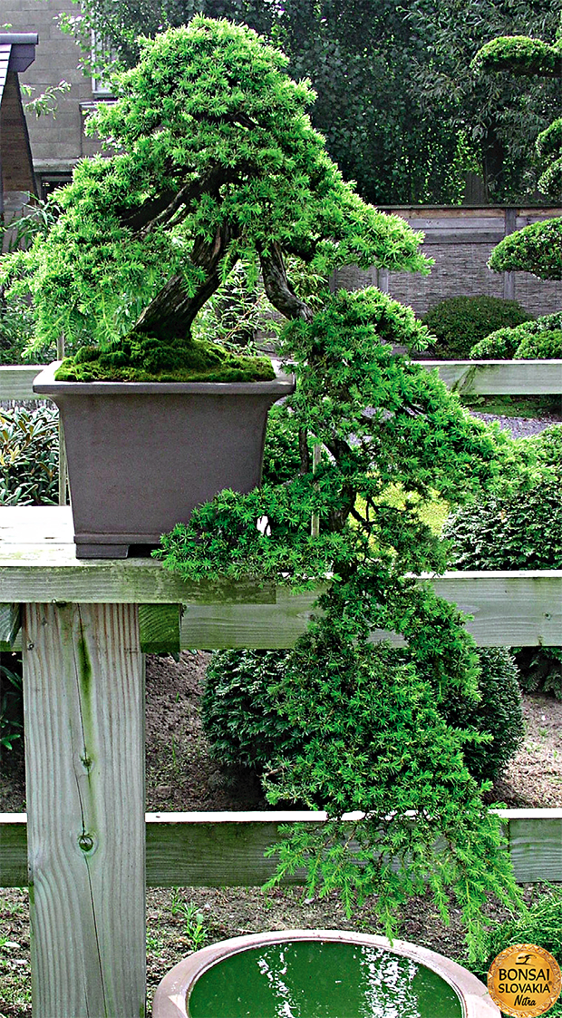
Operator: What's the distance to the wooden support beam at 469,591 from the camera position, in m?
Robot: 1.958 m
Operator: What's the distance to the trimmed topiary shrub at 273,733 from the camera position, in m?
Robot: 2.823 m
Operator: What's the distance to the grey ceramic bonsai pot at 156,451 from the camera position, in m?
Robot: 1.655 m
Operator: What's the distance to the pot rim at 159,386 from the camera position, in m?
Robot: 1.610 m
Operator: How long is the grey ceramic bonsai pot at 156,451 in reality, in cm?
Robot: 28.4 cm
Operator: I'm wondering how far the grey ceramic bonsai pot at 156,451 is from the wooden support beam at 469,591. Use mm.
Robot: 538 mm
